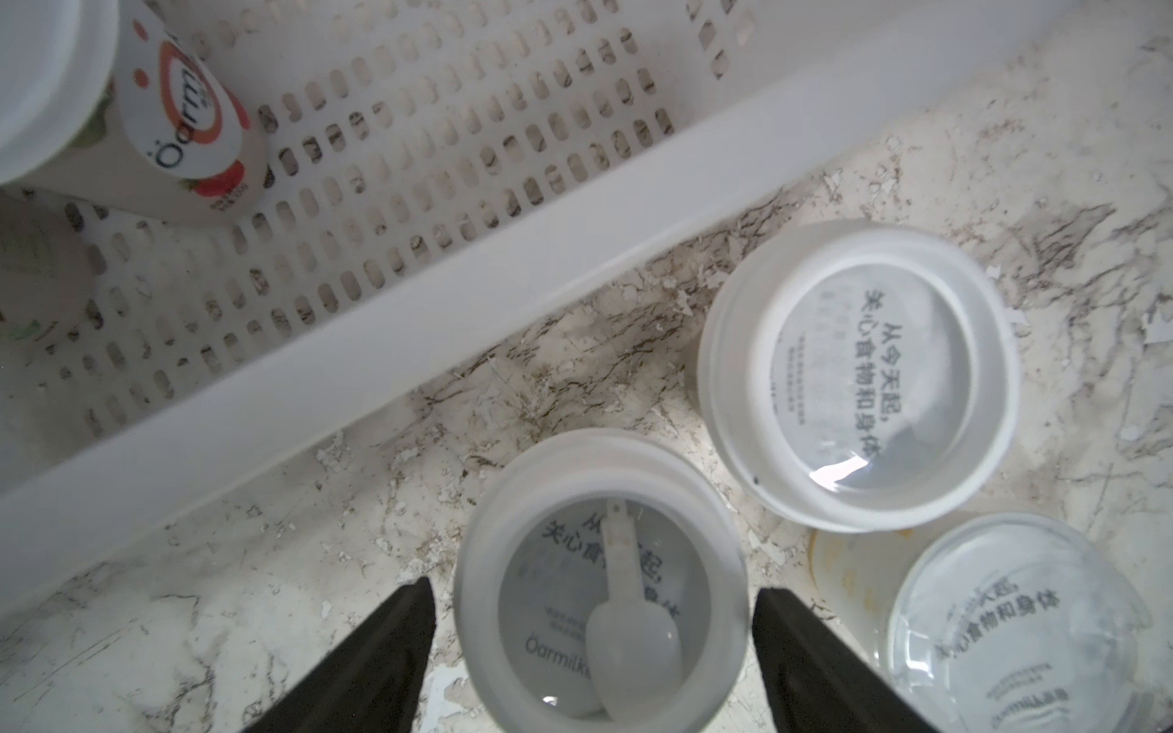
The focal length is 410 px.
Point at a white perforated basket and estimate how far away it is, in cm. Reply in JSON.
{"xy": [503, 146], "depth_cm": 16.0}
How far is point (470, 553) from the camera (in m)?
0.091
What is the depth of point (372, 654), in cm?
7.1
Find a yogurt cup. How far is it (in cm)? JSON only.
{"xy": [519, 520], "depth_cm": 9.0}
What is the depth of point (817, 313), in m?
0.092
